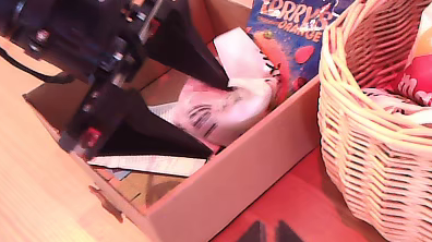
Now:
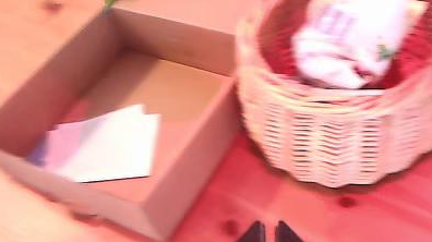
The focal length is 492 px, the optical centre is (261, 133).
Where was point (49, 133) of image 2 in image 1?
hidden
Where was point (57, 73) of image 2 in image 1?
hidden
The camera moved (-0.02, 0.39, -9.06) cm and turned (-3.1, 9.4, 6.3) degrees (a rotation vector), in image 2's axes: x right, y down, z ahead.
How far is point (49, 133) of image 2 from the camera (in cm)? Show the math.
Same point in image 1: hidden, so can't triangulate
Depth by eye ≈ 51.9 cm
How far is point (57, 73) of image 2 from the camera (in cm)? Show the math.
Same point in image 1: hidden, so can't triangulate
Depth by eye ≈ 51.2 cm
